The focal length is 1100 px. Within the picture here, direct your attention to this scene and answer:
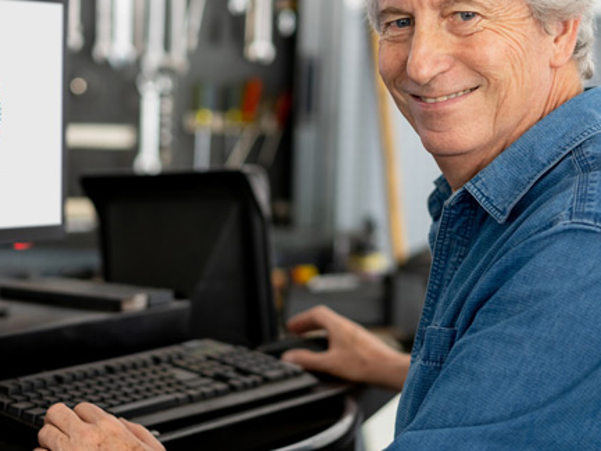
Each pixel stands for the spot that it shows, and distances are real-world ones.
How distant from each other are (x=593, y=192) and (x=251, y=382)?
1.69 feet

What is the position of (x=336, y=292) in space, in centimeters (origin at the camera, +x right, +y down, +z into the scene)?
(10, 19, 311)

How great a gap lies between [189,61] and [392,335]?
1357 millimetres

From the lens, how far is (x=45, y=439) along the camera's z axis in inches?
40.7

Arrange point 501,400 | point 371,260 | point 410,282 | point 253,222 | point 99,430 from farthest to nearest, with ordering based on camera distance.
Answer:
1. point 371,260
2. point 410,282
3. point 253,222
4. point 99,430
5. point 501,400

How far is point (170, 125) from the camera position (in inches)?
146

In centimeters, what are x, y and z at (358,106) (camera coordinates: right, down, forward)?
(20, -40, 368)

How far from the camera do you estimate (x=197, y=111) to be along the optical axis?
12.1ft

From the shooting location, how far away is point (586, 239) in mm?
905

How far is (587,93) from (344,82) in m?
2.58

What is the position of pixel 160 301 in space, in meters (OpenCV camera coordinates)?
(-0.19, 0.10, 1.49)

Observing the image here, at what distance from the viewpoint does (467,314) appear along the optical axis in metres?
1.00

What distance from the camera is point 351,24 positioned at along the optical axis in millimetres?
3671

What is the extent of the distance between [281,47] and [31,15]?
2395mm

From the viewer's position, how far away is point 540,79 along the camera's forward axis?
113 cm

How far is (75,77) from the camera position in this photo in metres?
3.68

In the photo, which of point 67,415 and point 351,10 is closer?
point 67,415

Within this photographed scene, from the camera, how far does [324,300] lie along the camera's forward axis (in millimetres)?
3087

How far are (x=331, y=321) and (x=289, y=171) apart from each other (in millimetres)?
2210

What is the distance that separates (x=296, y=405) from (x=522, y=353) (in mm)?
472

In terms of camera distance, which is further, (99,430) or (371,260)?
(371,260)

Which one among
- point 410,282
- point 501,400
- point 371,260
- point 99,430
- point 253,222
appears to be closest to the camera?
point 501,400

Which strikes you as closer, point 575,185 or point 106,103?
point 575,185
